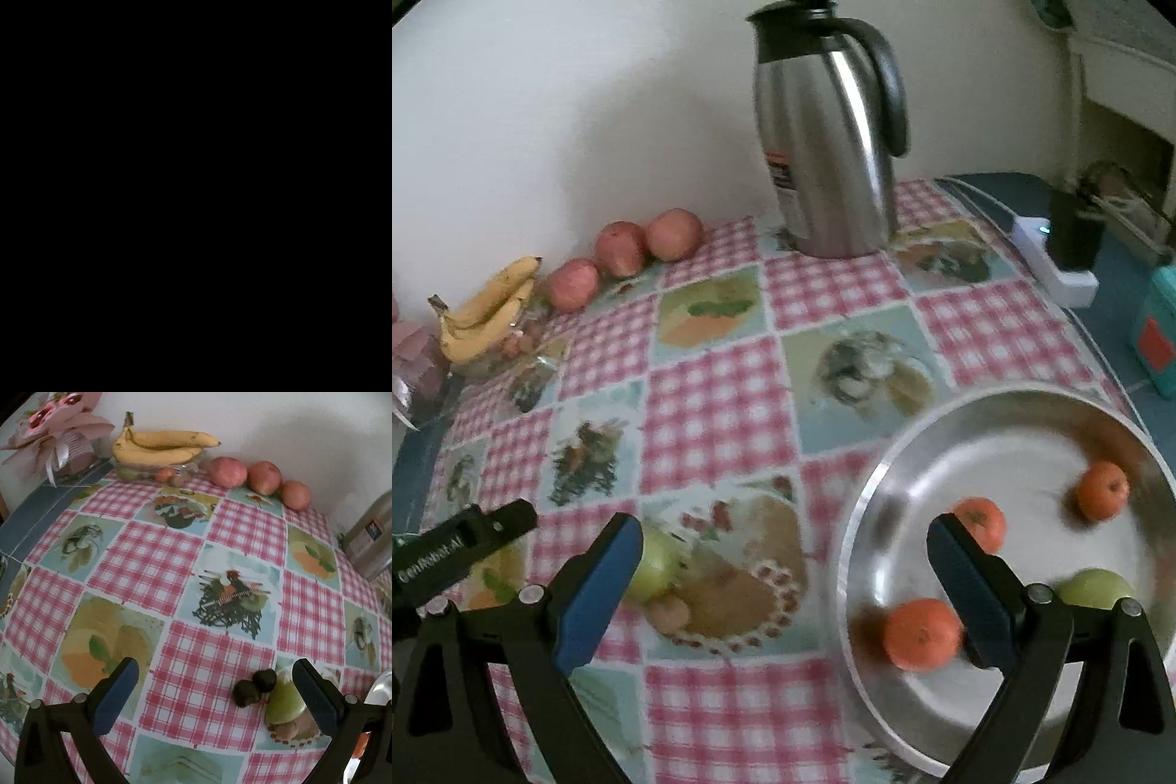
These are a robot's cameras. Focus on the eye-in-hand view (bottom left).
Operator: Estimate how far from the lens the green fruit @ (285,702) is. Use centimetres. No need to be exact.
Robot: 14 cm.
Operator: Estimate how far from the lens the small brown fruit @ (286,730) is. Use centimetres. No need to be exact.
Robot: 13 cm.
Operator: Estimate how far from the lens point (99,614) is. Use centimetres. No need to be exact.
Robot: 19 cm.
